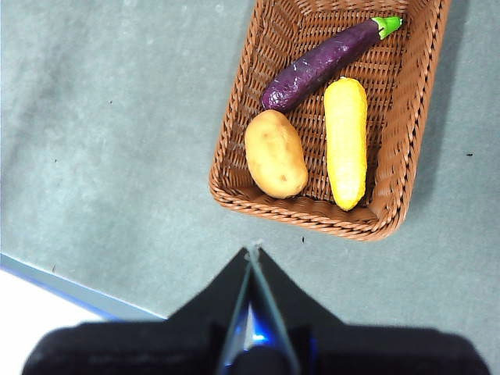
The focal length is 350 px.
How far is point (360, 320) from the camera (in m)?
0.348
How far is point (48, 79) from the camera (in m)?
0.558
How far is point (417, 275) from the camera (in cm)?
34.1
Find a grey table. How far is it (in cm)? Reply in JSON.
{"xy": [110, 141], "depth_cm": 49.2}
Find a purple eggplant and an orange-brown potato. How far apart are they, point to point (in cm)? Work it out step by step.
Purple eggplant: at (324, 63), depth ≈ 36.2 cm
Orange-brown potato: at (275, 153), depth ≈ 33.9 cm
Difference across the image ≈ 10.7 cm
Depth difference = 36.2 - 33.9 = 2.3 cm
Straight-line distance = sqrt(difference across the image^2 + depth difference^2) = sqrt(10.7^2 + 2.3^2) = 10.9 cm
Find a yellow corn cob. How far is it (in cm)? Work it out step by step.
Position in the image: (345, 141)
Edges: (344, 77), (350, 209)
Size in the image = sqrt((350 - 344)^2 + (209 - 77)^2) = 132 px
Real size ≈ 13.0 cm
Depth = focal length * real size / size in the image = 350 * 13.0 / 132 = 34.5 cm
